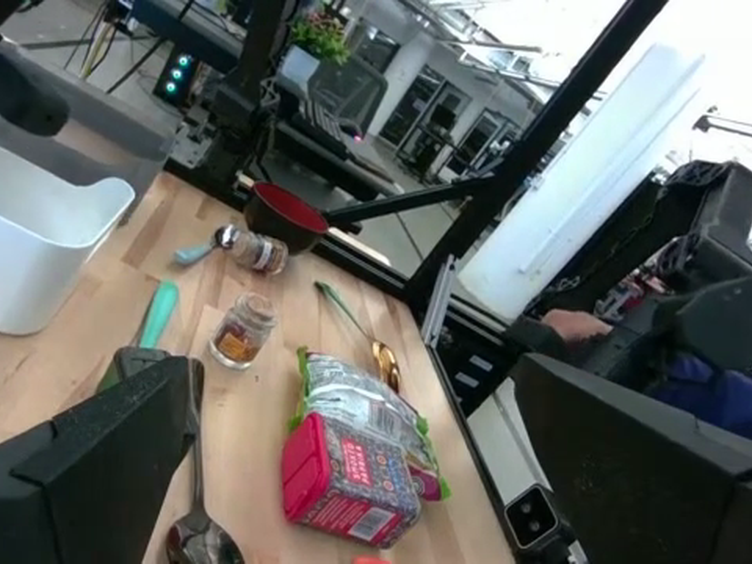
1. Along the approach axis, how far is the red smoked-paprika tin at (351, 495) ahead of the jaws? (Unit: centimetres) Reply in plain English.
Around 16.0 cm to go.
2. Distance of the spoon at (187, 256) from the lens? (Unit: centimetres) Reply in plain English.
Roughly 52.5 cm from the viewpoint.
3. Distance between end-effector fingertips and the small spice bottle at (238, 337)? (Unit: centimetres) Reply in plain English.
32.0 cm away.
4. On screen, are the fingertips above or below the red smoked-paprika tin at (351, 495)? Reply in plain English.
The fingertips appear above the red smoked-paprika tin at (351, 495) in the shot.
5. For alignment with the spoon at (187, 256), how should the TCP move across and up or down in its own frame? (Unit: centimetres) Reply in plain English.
You'd move 13.7 cm left and 9.4 cm down.
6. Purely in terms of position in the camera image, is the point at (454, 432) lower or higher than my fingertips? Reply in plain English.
In the camera image, the point at (454, 432) appears lower than the fingertips.
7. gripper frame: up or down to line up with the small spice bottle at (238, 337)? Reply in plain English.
It's down.
